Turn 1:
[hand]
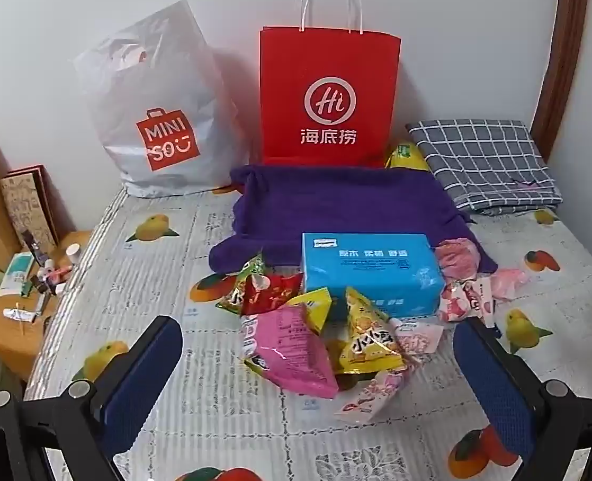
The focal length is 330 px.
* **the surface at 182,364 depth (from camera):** 30.7 cm
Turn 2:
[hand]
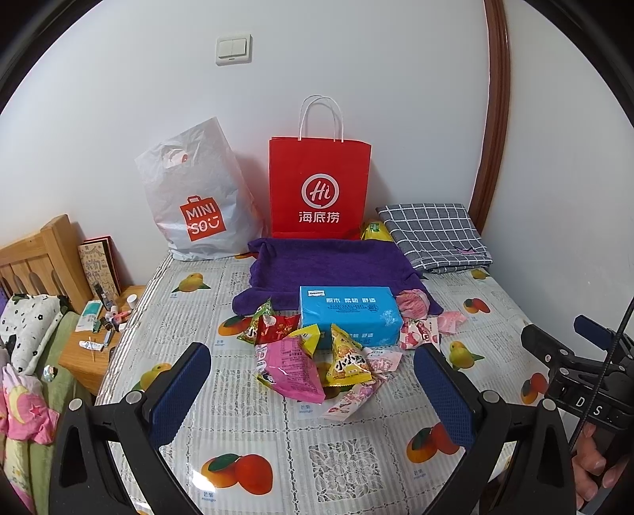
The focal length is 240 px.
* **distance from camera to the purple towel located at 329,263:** 55.7 cm
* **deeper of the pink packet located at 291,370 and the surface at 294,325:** the surface at 294,325
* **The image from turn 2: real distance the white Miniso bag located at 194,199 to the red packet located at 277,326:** 33.1 cm
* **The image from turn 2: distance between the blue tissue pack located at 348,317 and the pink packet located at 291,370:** 11.7 cm
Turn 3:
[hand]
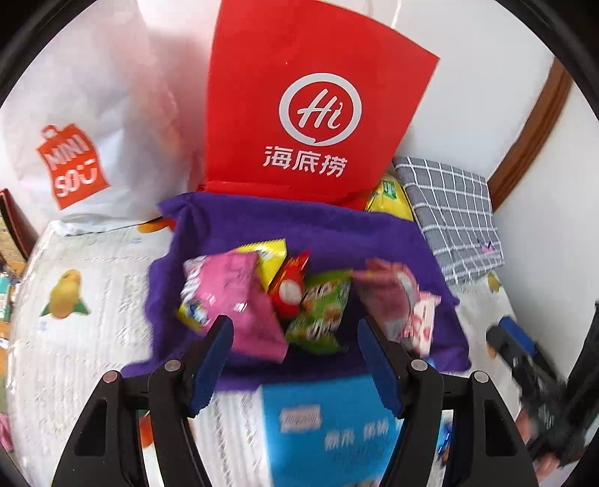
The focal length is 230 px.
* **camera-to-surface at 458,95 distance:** 25.6 cm
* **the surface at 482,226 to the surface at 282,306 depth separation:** 21.2 cm
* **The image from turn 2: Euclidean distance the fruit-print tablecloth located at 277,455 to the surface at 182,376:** 22.1 cm
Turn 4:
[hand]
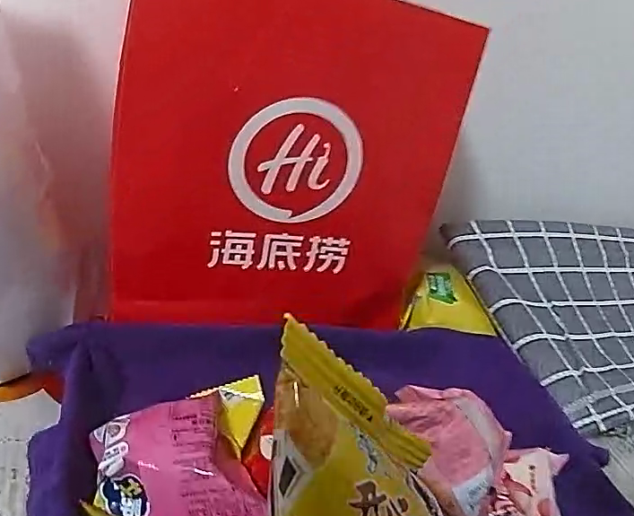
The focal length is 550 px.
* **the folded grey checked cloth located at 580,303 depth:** 50.1 cm
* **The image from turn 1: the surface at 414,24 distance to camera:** 49.6 cm
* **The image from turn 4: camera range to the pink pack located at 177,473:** 22.4 cm
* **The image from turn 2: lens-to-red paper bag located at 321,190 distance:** 52.3 cm
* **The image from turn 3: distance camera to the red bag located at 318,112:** 19.3 cm
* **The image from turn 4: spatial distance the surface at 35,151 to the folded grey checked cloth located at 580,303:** 48.8 cm
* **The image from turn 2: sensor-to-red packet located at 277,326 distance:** 32.8 cm
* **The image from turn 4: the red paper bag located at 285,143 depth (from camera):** 33.6 cm
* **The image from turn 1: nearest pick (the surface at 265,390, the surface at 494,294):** the surface at 265,390
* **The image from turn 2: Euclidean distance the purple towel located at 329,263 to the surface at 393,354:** 28.5 cm
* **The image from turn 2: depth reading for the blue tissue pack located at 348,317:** 34.3 cm
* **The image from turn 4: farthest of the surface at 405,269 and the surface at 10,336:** the surface at 405,269
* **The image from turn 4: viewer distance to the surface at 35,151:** 32.5 cm
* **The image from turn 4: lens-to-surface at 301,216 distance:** 36.2 cm
